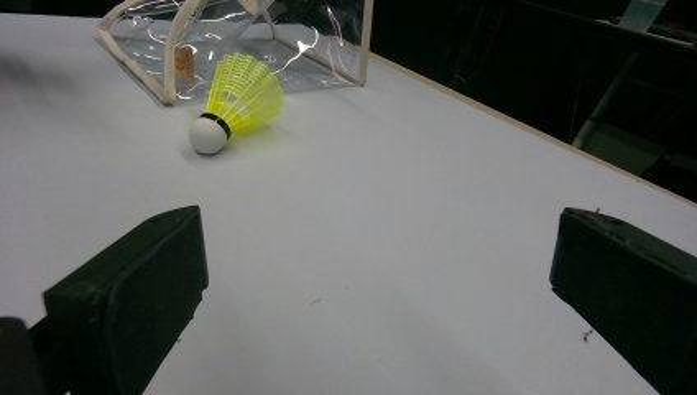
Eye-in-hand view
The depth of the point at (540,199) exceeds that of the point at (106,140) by 0.05 metres.
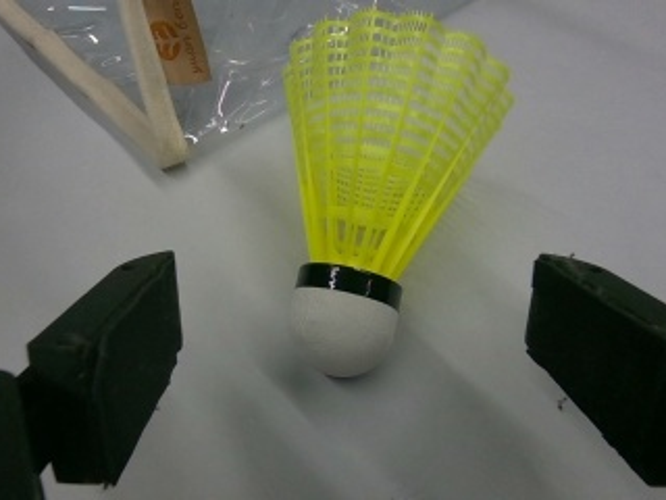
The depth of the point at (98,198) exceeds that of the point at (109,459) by 0.09 metres.
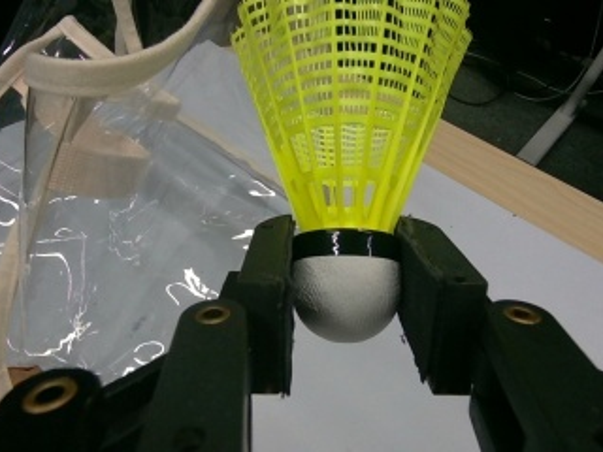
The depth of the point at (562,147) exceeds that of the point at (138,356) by 1.10 metres.
